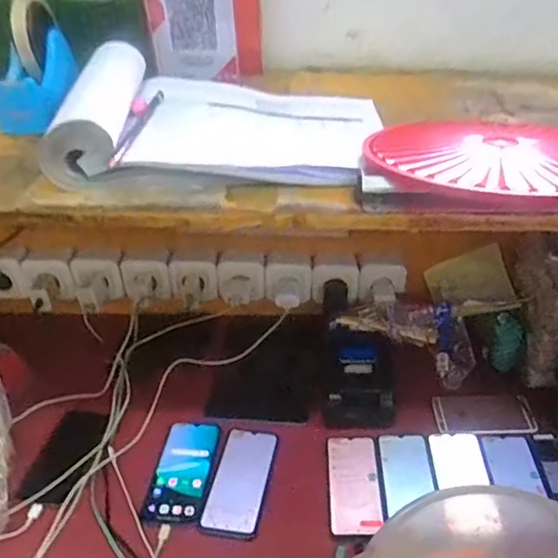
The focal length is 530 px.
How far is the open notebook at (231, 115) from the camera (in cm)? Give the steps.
Opposite edges: (44, 132), (383, 128)
Actual span ≈ 34.7 cm
Apparent span = sqrt((383 - 44)^2 + (132 - 128)^2) = 339 px
Distance = focal length * actual span / apparent span = 530 * 34.7 / 339 = 54.3 cm
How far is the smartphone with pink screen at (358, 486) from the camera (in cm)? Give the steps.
Opposite edges: (353, 437), (358, 536)
Actual span ≈ 13.8 cm
Apparent span = sqrt((358 - 353)^2 + (536 - 437)^2) = 99 px
Distance = focal length * actual span / apparent span = 530 * 13.8 / 99 = 73.9 cm
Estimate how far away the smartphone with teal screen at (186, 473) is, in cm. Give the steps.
Opposite edges: (197, 423), (168, 524)
Actual span ≈ 14.8 cm
Apparent span = sqrt((197 - 168)^2 + (524 - 423)^2) = 105 px
Distance = focal length * actual span / apparent span = 530 * 14.8 / 105 = 74.7 cm
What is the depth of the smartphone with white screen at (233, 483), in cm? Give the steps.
Opposite edges: (251, 431), (225, 536)
Actual span ≈ 15.1 cm
Apparent span = sqrt((251 - 225)^2 + (536 - 431)^2) = 108 px
Distance = focal length * actual span / apparent span = 530 * 15.1 / 108 = 74.1 cm
